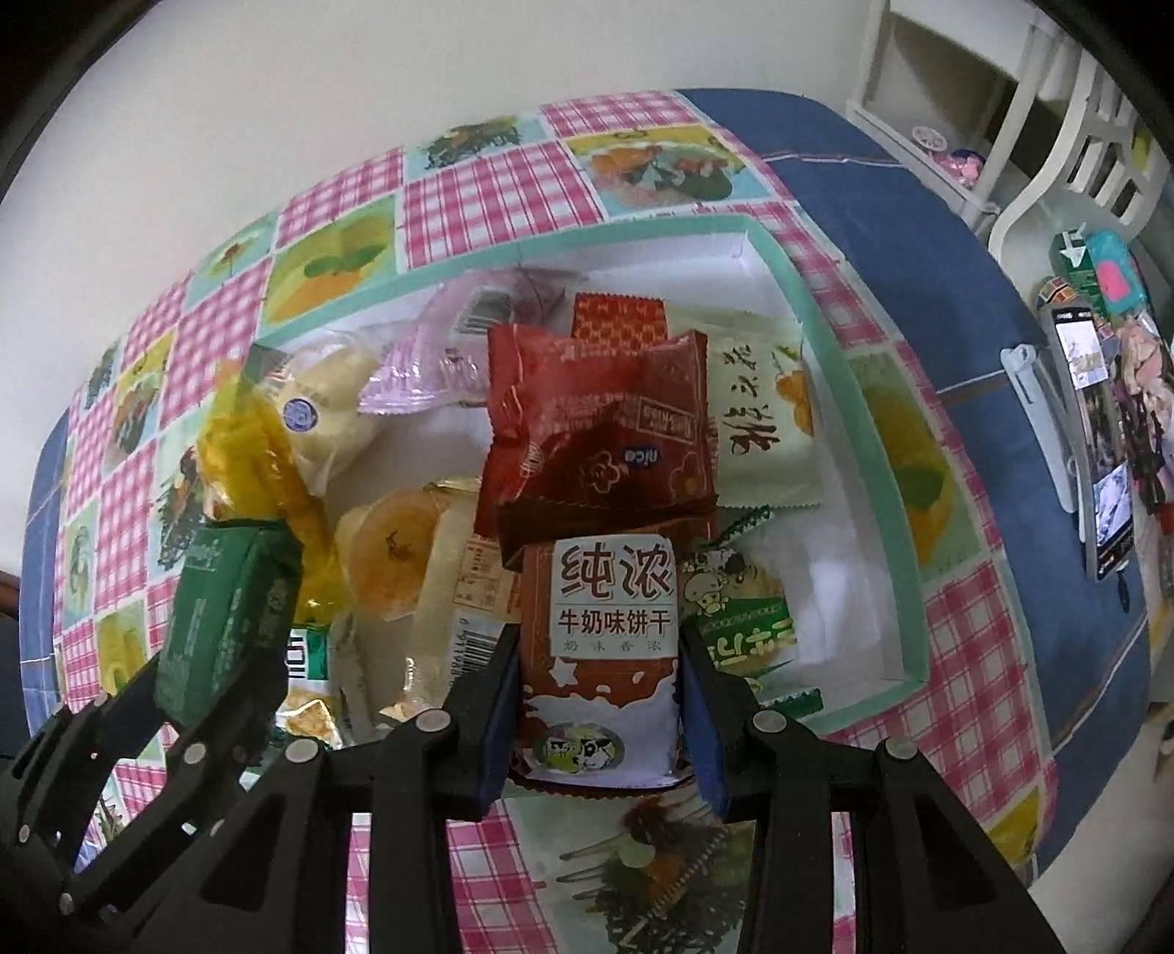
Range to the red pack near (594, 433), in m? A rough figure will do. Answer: Somewhere near 0.12 metres.
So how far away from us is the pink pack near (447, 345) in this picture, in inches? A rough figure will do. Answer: Approximately 6 inches.
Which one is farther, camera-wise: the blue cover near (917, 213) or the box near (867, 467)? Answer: The blue cover, I'd say.
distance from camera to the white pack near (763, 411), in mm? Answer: Somewhere near 158 millimetres.
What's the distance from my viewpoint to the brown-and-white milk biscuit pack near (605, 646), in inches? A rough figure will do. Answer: About 4 inches.
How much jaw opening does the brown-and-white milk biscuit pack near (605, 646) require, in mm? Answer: Approximately 37 millimetres.
